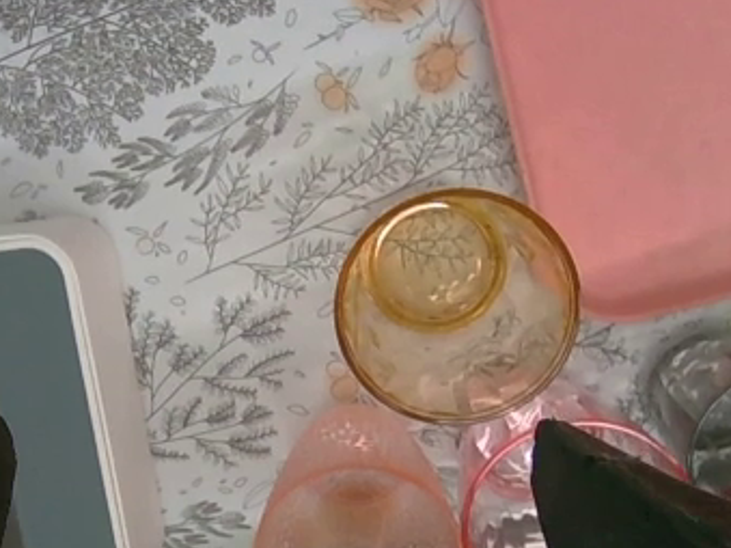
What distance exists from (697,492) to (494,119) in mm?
280

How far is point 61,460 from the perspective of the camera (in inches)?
13.36

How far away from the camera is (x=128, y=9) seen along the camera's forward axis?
0.360m

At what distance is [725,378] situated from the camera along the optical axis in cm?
32.3

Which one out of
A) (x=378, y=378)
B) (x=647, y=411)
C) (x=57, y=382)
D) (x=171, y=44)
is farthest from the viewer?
(x=647, y=411)

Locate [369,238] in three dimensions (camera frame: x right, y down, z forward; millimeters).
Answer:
(1, -12, 294)

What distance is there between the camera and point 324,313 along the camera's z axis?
0.388m

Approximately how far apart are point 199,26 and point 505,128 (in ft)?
0.451

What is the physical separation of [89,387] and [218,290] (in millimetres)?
79

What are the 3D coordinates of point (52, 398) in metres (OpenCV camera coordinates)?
(-0.129, 0.051, 0.333)

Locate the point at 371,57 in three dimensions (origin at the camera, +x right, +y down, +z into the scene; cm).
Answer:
(0.2, -9.1, 36.6)

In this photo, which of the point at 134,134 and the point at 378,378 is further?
the point at 134,134

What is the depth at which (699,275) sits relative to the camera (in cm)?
38.4

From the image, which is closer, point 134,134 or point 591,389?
point 134,134

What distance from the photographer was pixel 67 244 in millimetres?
330

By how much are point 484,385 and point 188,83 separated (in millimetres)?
179

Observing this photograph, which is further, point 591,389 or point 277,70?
point 591,389

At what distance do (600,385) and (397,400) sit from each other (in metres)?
0.133

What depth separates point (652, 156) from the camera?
374 millimetres

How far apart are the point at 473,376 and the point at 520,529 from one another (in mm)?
91

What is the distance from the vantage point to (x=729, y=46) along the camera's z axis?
36.6cm

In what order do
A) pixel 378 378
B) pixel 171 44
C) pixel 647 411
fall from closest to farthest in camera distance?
pixel 378 378, pixel 171 44, pixel 647 411

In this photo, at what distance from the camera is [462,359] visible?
359 millimetres
